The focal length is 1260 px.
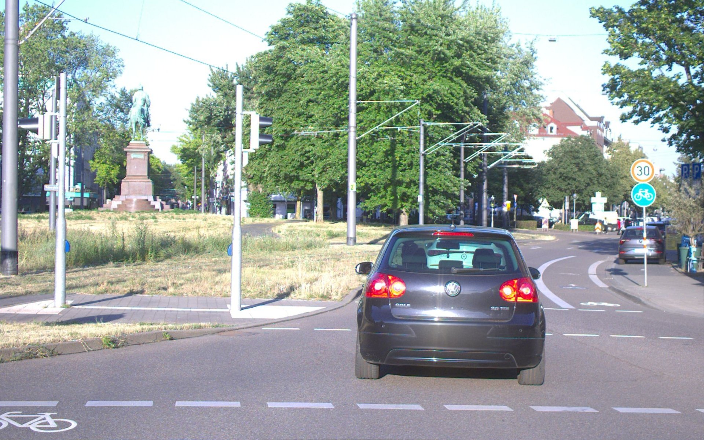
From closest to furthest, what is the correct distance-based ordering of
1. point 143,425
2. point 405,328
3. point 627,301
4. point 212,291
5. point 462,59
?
point 143,425 → point 405,328 → point 212,291 → point 627,301 → point 462,59

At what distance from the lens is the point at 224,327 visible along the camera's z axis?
1637 cm

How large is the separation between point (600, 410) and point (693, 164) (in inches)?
1492

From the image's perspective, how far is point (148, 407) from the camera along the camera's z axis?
9522mm

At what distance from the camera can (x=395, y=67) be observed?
3003 inches

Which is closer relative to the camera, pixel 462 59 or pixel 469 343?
pixel 469 343

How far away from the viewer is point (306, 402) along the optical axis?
10.2 meters

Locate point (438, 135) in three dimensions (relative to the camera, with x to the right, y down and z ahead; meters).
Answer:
(5.50, -4.94, 77.83)

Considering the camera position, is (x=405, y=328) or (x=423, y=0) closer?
(x=405, y=328)

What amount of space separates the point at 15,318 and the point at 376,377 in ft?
23.7

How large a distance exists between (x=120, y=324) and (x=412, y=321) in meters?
6.39

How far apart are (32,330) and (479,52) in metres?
65.1

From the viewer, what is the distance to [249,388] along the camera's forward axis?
10.9 metres

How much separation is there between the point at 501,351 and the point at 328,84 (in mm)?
69636

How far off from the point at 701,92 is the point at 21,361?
28.7 meters

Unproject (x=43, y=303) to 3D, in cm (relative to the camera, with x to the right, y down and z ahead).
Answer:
(-474, 136, 1947)

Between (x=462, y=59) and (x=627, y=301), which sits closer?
(x=627, y=301)

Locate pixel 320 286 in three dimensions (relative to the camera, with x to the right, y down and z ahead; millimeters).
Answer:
(-551, 1338, 23946)

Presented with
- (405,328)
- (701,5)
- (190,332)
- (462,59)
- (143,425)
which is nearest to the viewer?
(143,425)

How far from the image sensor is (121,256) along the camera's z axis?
35.1 meters

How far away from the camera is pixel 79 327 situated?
15.2m

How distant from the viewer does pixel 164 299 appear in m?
21.1

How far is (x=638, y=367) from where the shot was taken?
44.5 ft
